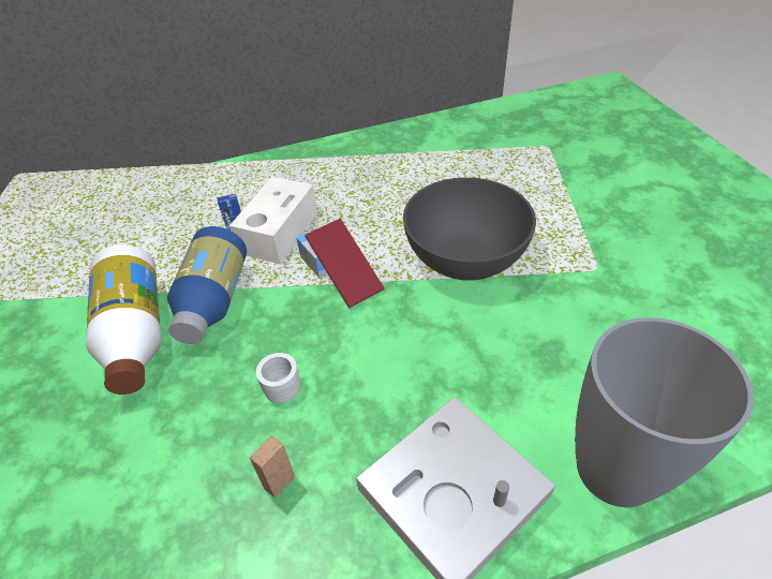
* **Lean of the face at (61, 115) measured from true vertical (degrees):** 0
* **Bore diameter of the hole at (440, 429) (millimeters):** 13
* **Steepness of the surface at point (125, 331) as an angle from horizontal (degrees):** 37
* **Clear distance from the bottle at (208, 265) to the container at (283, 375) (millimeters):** 63
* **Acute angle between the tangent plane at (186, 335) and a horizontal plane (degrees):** 90
